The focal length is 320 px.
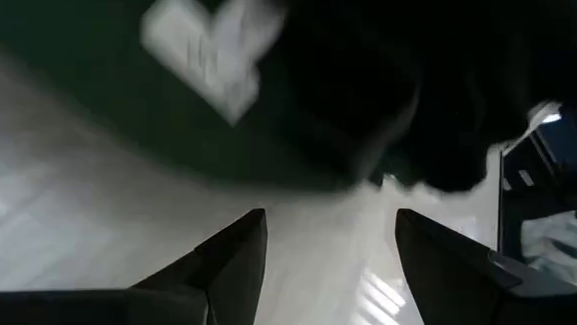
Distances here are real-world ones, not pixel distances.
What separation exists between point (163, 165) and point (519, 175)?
72.1 cm

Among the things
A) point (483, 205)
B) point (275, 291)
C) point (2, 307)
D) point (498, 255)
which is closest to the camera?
point (2, 307)

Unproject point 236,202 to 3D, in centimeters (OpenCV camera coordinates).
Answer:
(-3.2, 2.5, 20.2)

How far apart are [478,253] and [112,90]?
0.182 m

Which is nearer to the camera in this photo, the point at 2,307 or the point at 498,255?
the point at 2,307

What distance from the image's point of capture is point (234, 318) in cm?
7.3

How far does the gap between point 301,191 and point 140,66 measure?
132mm

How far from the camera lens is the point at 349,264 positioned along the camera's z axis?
0.249 metres

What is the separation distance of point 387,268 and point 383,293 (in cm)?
2.2

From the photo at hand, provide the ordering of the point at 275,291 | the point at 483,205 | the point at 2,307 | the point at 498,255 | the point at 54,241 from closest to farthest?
1. the point at 2,307
2. the point at 498,255
3. the point at 54,241
4. the point at 275,291
5. the point at 483,205

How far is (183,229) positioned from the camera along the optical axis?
0.582 ft

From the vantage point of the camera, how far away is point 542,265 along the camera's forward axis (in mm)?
1919

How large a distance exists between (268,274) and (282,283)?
12 millimetres

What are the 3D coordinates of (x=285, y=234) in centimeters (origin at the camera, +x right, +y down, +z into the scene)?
(-0.2, 4.9, 21.9)

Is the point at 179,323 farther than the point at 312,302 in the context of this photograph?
No

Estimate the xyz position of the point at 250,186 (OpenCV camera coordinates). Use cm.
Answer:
(-2.5, 1.6, 21.2)

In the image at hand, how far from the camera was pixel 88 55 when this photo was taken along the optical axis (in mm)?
173

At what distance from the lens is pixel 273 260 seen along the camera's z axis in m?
0.207

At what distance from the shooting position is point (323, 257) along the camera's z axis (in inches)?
9.23

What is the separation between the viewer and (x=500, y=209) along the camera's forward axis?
0.468 m

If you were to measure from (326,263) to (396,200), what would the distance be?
11.4cm

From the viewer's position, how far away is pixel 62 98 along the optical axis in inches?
6.28

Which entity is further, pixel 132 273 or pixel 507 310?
pixel 132 273
